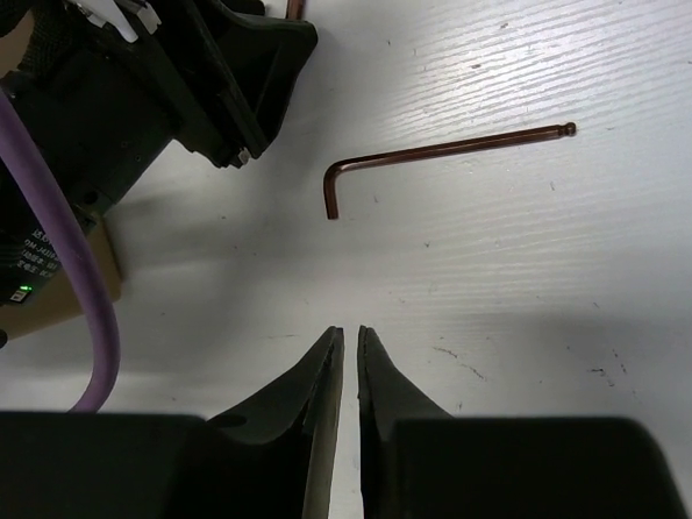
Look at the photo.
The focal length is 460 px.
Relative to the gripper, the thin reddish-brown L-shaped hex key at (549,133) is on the right.
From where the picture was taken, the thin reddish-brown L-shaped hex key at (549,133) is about 0.226 meters away.
